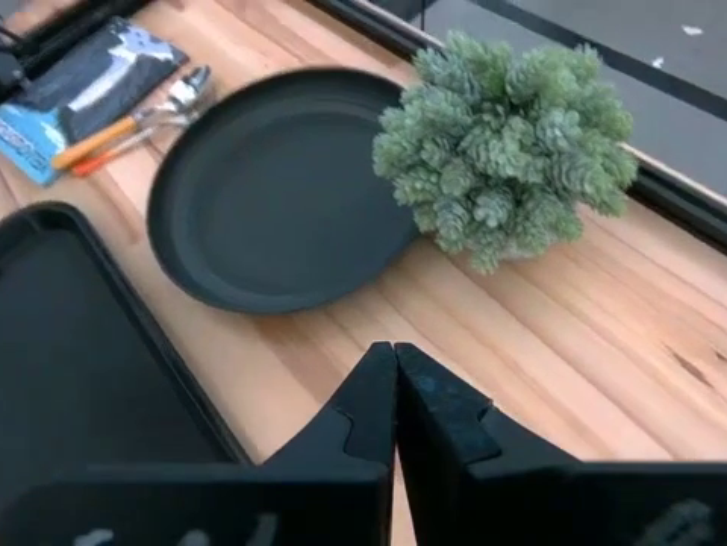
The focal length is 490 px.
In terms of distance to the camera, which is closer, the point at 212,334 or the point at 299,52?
the point at 212,334

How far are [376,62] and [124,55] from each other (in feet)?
1.027

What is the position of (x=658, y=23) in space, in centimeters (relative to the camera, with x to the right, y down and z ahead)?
(96.5, -81.7, 162.8)

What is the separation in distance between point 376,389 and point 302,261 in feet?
1.048

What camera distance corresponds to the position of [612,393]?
313mm

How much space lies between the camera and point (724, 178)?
1369 millimetres

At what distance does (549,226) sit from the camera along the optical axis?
0.954 ft

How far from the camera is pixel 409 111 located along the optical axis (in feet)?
0.933

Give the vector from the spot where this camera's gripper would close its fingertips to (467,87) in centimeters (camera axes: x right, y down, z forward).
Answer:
(5.1, -12.5, 17.1)

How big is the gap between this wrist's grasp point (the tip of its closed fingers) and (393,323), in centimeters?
25.4

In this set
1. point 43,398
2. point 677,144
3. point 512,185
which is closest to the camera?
point 512,185

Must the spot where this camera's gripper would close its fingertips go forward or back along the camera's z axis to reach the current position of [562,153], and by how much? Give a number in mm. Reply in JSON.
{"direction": "forward", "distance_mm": 157}

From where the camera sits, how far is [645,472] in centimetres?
3.5

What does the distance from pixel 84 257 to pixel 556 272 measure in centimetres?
40.9

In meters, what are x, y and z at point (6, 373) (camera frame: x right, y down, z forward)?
(-0.301, 0.085, 0.402)

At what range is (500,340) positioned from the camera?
0.342 m

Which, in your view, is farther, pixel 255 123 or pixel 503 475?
pixel 255 123

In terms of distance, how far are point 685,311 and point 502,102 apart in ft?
0.618

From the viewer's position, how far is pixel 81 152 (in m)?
0.503

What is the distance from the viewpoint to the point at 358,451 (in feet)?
0.198

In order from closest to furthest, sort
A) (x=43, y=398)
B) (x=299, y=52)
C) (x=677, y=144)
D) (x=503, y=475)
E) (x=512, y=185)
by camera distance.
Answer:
1. (x=503, y=475)
2. (x=512, y=185)
3. (x=43, y=398)
4. (x=299, y=52)
5. (x=677, y=144)

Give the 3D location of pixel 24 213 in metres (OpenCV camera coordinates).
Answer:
(-0.326, -0.058, 0.460)

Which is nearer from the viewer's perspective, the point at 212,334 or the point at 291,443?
the point at 291,443

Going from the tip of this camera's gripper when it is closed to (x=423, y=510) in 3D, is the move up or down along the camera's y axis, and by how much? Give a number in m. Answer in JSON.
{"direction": "down", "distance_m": 0.021}

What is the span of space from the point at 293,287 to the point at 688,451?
11.02 inches

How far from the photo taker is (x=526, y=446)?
0.208 ft

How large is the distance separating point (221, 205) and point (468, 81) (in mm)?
249
